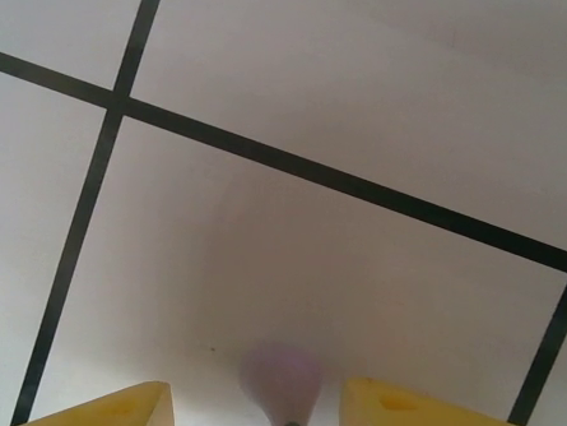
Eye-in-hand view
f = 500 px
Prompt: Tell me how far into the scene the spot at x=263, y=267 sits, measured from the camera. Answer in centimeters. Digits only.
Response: 11

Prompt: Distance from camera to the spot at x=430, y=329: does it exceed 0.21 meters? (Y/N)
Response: N

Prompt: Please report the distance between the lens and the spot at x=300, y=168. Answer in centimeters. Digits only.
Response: 10

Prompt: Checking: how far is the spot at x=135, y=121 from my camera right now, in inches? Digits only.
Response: 4

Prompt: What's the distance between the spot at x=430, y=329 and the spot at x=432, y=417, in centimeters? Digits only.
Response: 3

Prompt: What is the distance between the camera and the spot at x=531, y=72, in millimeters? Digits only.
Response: 100

